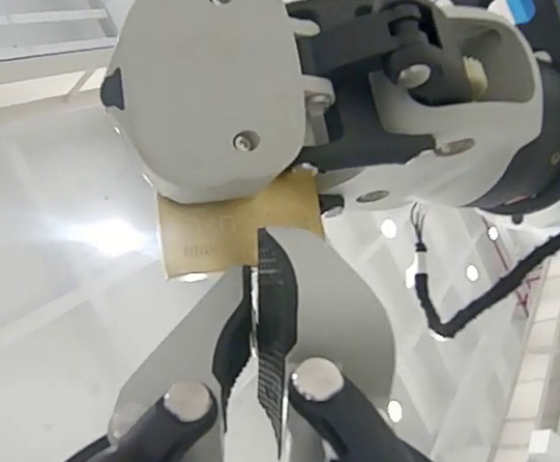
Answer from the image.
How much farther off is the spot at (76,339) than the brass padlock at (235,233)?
3.39 metres
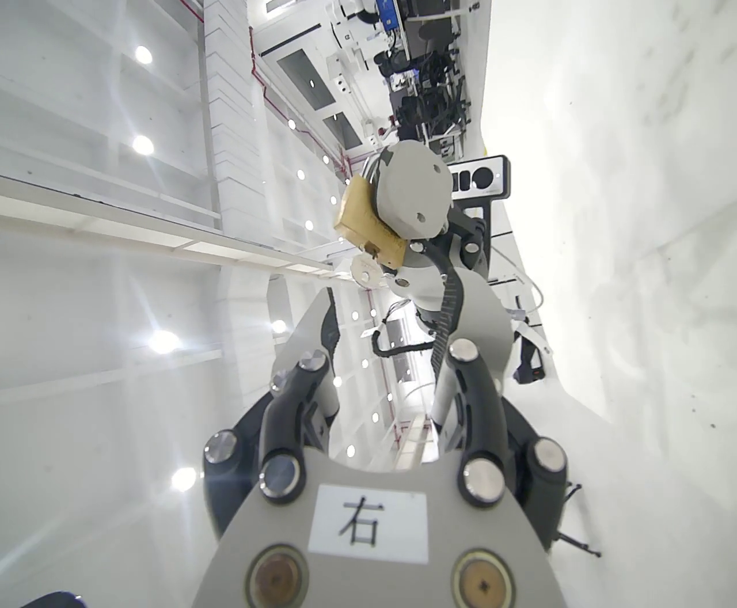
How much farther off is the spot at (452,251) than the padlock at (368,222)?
0.03 metres
